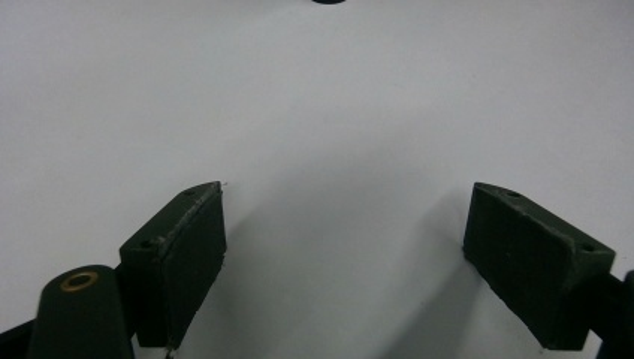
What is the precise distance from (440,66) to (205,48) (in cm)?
11.0

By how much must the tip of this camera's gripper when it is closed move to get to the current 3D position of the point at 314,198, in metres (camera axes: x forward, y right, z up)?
(0.005, -0.010, 0.001)

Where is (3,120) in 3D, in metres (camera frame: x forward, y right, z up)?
(0.135, -0.131, 0.025)

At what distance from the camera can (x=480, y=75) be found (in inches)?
5.75

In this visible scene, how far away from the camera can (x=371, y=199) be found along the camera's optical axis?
11.8 cm

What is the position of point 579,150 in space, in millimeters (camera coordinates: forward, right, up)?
(127, 104, 12)

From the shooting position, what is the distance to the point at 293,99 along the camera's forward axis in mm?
140

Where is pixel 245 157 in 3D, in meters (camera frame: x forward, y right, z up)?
(0.127, -0.028, 0.009)

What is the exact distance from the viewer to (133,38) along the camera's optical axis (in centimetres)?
15.6

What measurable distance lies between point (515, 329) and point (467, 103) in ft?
0.294

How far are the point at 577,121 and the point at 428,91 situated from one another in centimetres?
6.2

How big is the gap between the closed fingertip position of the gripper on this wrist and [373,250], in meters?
0.019

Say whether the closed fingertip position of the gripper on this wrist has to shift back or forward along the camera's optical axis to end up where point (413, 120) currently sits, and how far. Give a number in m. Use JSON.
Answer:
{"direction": "forward", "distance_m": 0.021}

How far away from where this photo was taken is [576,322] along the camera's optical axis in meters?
0.061

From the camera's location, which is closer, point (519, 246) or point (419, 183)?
point (519, 246)

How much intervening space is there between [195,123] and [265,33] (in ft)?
0.195

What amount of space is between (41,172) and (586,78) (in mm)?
232

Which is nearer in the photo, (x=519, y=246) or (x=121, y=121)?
(x=519, y=246)

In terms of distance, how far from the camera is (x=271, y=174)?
0.123 meters

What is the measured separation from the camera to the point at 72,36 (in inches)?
6.17

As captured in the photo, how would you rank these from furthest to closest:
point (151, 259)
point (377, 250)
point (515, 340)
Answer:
point (377, 250), point (515, 340), point (151, 259)

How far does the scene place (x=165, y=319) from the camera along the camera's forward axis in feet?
0.208

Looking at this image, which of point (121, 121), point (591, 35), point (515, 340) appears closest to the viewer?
point (515, 340)

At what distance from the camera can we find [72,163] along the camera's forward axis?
0.125 meters

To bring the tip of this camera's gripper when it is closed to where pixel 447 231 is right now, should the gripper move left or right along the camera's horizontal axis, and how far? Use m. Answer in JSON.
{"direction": "right", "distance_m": 0.036}

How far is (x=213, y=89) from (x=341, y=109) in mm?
57

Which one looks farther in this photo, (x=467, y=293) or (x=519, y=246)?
(x=467, y=293)
